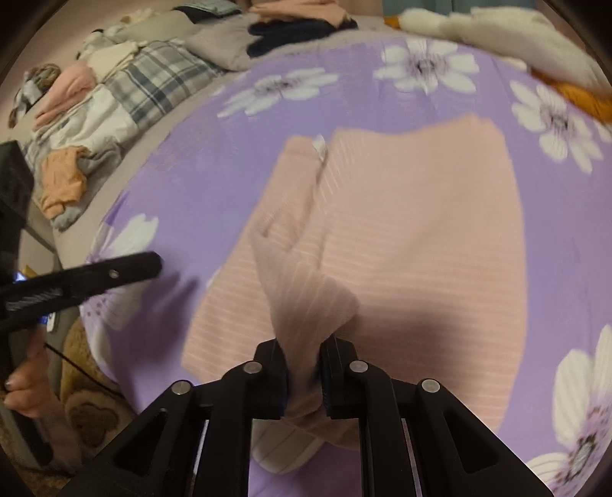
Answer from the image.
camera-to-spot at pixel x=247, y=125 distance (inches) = 12.7
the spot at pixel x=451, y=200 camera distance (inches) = 4.9
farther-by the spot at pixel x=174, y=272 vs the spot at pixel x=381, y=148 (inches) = 1.1
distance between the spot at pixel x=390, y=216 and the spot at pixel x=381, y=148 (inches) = 3.0
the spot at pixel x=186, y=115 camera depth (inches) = 18.0
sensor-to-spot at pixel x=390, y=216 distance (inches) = 5.3
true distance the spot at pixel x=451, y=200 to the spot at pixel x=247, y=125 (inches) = 12.8
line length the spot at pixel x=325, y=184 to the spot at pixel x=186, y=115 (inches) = 21.2
